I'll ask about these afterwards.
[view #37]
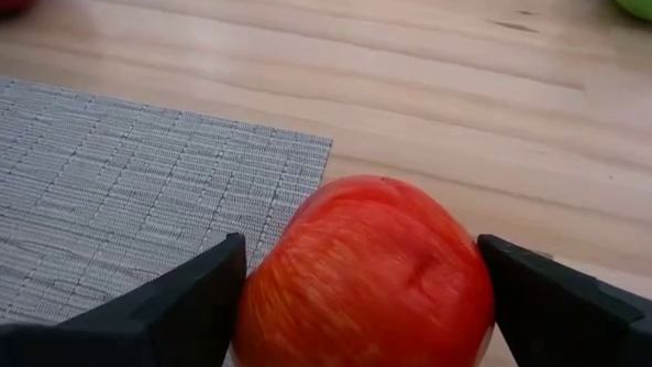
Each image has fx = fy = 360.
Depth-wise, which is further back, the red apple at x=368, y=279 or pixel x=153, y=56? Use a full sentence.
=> Between the red apple at x=368, y=279 and pixel x=153, y=56, the greater distance from the camera belongs to pixel x=153, y=56.
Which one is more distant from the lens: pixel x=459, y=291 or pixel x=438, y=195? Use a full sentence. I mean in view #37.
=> Of the two, pixel x=459, y=291 and pixel x=438, y=195, the farther is pixel x=438, y=195.
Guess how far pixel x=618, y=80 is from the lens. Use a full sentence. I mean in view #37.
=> The distance from the camera to pixel x=618, y=80 is 21.0 centimeters.
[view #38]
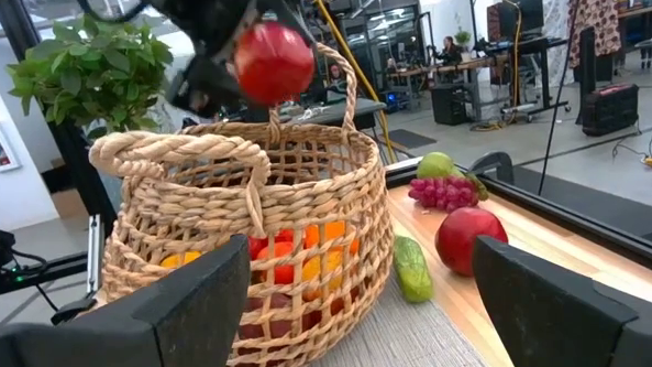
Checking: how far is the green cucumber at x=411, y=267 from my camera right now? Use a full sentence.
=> The photo places the green cucumber at x=411, y=267 at a depth of 40.4 centimeters.
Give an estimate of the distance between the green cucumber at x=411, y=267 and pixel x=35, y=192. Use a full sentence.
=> A straight line from the green cucumber at x=411, y=267 to pixel x=35, y=192 would be 538.4 centimeters long.
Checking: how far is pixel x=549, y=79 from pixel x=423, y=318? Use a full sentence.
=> Pixel x=423, y=318 lies at a distance from pixel x=549, y=79 of about 511.1 centimeters.
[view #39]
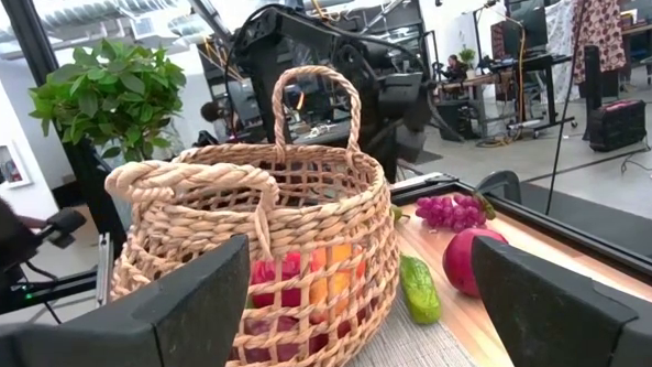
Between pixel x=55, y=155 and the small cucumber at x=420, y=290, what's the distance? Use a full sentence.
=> The real-world distance between pixel x=55, y=155 and the small cucumber at x=420, y=290 is approximately 516.8 centimeters.
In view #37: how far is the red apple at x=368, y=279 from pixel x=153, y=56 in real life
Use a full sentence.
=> The segment joining pixel x=153, y=56 and the red apple at x=368, y=279 has a length of 21.5 centimeters.
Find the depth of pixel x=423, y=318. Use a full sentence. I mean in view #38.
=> The z-distance from the camera to pixel x=423, y=318 is 36.8 centimeters.
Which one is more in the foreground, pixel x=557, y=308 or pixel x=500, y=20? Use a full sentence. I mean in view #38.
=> Of the two, pixel x=557, y=308 and pixel x=500, y=20, the one nearest the camera is pixel x=557, y=308.
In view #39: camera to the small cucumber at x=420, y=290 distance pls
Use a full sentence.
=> Along the camera's viewing axis, the small cucumber at x=420, y=290 is 39.9 centimeters out.
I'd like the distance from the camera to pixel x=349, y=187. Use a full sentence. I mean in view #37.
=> In camera coordinates, pixel x=349, y=187 has a depth of 9.9 centimeters.
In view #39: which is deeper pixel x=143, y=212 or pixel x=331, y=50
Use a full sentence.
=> Between pixel x=143, y=212 and pixel x=331, y=50, the more distant from the lens is pixel x=331, y=50.
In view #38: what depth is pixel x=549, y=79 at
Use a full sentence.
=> The depth of pixel x=549, y=79 is 442.8 centimeters.
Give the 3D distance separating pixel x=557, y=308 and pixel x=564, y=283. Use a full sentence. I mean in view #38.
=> As the crow flies, pixel x=557, y=308 to pixel x=564, y=283 is 0.5 centimeters.
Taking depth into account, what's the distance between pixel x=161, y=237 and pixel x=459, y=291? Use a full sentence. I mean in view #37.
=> The estimated distance from pixel x=459, y=291 to pixel x=161, y=237 is 13.0 centimeters.
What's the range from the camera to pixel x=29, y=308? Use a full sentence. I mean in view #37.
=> The camera is separated from pixel x=29, y=308 by 14.3 centimeters.
